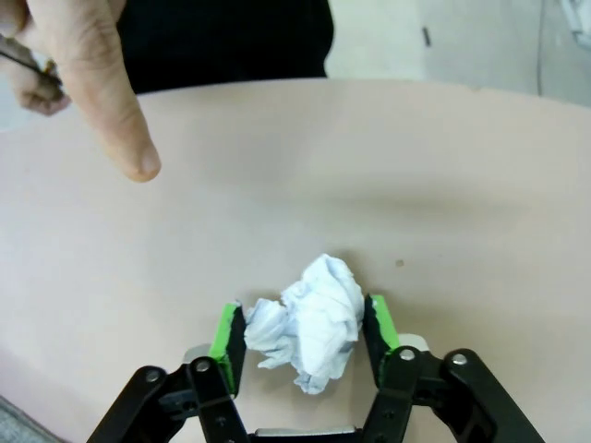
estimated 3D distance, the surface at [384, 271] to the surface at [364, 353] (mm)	42
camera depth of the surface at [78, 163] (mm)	207
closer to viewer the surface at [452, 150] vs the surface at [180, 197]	surface at [452, 150]
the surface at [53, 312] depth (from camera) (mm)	207
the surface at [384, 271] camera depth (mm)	158
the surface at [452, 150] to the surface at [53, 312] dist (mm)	286
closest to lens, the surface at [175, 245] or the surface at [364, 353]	surface at [364, 353]
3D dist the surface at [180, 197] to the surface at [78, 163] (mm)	98
